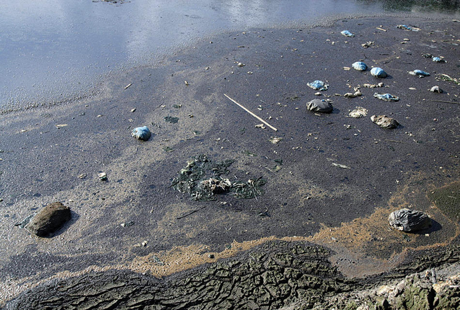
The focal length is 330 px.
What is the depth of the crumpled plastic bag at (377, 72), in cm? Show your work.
Edge pixels: (371, 69), (387, 76)
Real size: about 34.2 cm
Size in pixels = sqrt((387 - 371)^2 + (76 - 69)^2) = 17 px
Distance = focal length * real size / size in pixels = 330 * 34.2 / 17 = 663.9 cm
